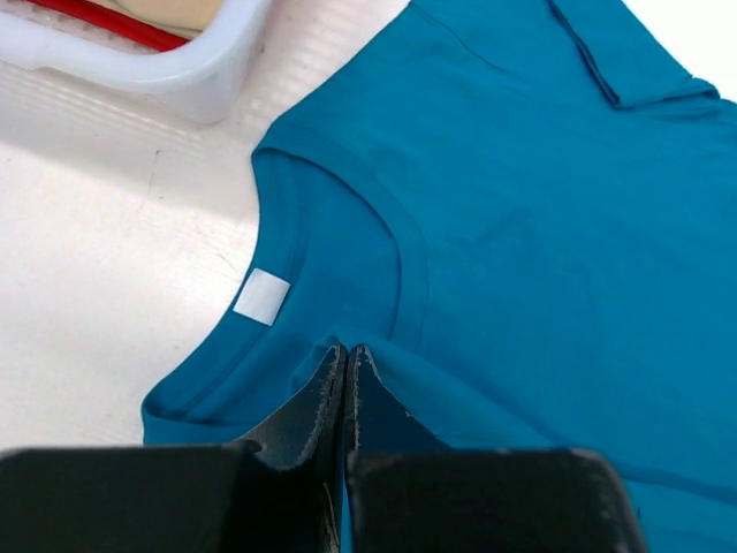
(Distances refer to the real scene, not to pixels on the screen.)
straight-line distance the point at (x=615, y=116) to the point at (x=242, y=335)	10.3 inches
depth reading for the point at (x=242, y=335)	9.4 inches
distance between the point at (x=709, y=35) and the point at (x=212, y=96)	12.8 inches
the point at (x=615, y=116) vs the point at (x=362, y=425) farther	The point at (x=615, y=116)
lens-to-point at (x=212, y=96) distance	8.9 inches
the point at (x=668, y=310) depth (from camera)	10.3 inches
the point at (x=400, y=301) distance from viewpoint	9.9 inches
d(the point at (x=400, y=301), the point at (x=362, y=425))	6.6 inches
